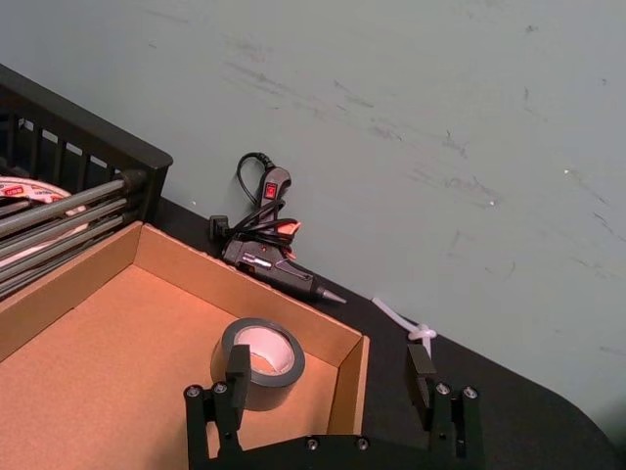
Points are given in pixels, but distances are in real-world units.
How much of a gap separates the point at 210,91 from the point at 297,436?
30.6 cm

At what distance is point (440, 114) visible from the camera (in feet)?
1.085

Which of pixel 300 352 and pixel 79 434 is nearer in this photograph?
pixel 79 434

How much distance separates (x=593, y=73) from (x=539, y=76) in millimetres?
38

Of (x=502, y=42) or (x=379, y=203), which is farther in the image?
(x=379, y=203)

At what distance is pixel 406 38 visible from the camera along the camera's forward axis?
31.4cm

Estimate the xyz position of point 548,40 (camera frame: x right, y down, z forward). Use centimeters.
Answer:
(17.9, -15.4, 29.4)

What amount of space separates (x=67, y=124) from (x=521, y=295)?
16.81 inches

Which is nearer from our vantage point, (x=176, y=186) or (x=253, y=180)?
(x=253, y=180)

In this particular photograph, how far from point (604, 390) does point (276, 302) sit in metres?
0.372

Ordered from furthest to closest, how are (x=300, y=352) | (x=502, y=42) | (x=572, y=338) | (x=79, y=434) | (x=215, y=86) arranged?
(x=572, y=338), (x=215, y=86), (x=502, y=42), (x=300, y=352), (x=79, y=434)

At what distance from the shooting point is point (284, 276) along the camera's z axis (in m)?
0.354

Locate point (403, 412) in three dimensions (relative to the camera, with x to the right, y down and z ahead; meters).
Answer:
(0.069, 0.136, 0.303)

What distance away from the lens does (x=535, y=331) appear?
15.57 inches

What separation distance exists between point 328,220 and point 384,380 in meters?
0.160

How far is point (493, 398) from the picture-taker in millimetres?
367

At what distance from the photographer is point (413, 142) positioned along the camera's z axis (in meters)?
0.344

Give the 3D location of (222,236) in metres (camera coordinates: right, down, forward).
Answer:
(-0.089, -0.004, 0.368)

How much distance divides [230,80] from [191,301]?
20.5 centimetres

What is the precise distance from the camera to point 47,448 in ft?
0.609

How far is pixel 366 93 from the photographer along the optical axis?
33.6 cm

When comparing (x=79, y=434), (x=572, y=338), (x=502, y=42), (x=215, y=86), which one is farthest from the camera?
(x=572, y=338)

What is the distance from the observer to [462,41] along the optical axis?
30.6 centimetres
